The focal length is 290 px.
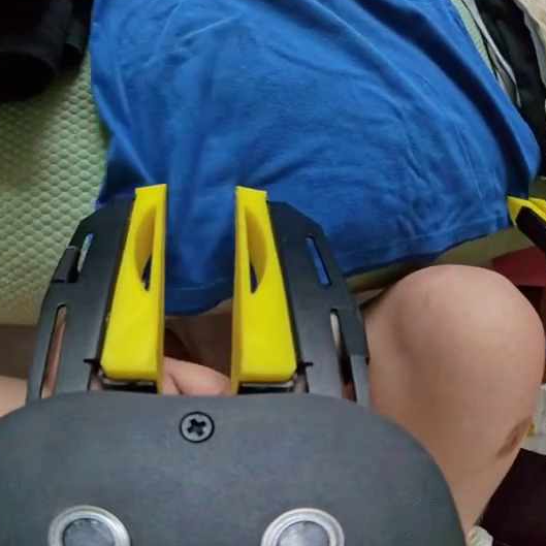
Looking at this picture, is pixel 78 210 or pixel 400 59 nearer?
pixel 78 210

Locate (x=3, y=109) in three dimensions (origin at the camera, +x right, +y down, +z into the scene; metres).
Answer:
(-0.217, -0.125, 0.139)

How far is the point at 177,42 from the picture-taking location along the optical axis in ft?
0.606

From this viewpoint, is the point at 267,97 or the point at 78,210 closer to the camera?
the point at 78,210

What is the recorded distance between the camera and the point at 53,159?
16.5cm

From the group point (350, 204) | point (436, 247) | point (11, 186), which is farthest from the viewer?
point (436, 247)

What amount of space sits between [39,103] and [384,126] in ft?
1.028

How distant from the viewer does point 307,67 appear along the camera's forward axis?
22.3cm

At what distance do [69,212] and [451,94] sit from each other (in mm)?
433

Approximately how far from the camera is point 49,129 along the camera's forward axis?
0.525 feet

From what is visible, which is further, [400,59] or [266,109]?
[400,59]

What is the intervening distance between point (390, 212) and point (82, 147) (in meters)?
0.277

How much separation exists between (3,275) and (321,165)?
0.286 m

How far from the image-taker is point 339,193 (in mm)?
242

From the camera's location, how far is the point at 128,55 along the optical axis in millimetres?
173

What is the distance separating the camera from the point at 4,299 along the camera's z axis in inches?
7.11

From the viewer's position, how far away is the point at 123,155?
0.178 meters

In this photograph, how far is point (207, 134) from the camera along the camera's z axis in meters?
0.203

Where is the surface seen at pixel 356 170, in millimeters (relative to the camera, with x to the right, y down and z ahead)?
(77, -86, 244)

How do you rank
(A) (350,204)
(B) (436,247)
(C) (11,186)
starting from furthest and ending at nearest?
1. (B) (436,247)
2. (A) (350,204)
3. (C) (11,186)

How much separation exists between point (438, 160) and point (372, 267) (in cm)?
13.6

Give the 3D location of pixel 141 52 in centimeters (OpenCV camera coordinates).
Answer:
(-10.3, -18.3, 17.6)

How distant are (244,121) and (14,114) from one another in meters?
0.197
